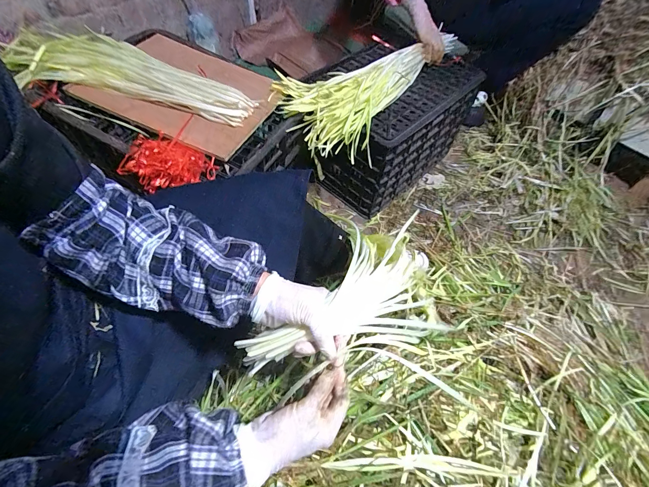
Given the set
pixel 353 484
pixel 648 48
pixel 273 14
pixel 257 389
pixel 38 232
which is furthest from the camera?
pixel 273 14

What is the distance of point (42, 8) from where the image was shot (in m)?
0.836

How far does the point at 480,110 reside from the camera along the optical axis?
3.838 ft

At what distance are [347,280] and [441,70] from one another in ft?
2.759

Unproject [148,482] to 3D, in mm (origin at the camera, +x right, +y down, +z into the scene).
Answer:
(-154, 208, 263)

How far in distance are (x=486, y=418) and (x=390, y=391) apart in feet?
0.510

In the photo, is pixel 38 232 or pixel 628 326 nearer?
pixel 38 232

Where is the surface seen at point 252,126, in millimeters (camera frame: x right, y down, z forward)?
(-150, -243, 629)

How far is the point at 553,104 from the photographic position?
40.33 inches

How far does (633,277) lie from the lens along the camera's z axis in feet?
2.778

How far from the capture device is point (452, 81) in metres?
0.898

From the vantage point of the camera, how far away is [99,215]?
0.308 metres

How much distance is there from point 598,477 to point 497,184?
773 millimetres

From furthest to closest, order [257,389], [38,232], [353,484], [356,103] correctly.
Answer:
1. [356,103]
2. [257,389]
3. [353,484]
4. [38,232]

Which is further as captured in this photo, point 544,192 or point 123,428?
point 544,192

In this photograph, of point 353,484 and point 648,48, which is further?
point 648,48

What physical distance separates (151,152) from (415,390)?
0.583m

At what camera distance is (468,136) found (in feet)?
3.787

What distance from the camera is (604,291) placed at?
0.807 metres

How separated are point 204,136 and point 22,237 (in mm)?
388

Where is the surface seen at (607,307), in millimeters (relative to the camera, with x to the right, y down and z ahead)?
(726, 163, 774)

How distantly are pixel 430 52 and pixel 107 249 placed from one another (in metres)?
0.944

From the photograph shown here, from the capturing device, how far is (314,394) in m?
0.337
